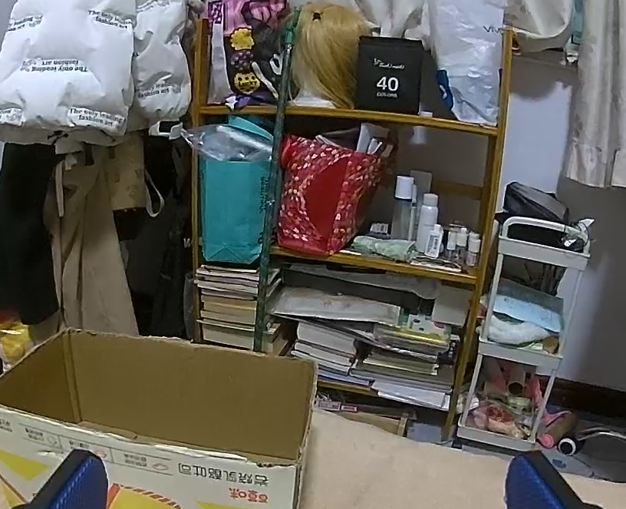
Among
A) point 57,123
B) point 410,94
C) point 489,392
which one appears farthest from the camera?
point 489,392

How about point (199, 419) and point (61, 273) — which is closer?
point (199, 419)

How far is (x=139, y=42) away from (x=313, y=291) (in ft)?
2.33

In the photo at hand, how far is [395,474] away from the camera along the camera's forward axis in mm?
416

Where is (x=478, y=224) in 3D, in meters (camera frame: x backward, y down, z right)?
(-1.175, -0.085, 0.425)

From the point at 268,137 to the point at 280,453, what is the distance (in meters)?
0.76

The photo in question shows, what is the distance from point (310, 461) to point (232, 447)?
0.08 metres

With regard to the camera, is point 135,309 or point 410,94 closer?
point 410,94

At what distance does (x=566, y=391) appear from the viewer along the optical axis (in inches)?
48.38

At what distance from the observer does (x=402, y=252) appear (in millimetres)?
1044

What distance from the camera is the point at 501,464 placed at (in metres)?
0.44

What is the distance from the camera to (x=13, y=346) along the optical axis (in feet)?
3.45

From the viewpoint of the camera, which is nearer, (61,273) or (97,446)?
(97,446)

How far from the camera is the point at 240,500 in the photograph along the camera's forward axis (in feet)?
0.88

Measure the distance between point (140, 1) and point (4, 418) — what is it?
0.92 metres

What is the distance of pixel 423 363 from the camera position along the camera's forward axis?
1106mm

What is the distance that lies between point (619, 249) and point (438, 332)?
580 millimetres

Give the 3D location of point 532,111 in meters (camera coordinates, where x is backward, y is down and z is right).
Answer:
(-1.116, -0.390, 0.572)

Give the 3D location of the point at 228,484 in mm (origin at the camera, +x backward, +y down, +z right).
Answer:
(-265, 140, -52)

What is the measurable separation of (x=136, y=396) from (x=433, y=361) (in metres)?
0.83

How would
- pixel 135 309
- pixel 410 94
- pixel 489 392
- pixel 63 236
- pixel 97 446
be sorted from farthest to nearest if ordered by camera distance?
pixel 135 309, pixel 489 392, pixel 63 236, pixel 410 94, pixel 97 446

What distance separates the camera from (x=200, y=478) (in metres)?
0.27

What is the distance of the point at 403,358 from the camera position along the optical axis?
112.0cm
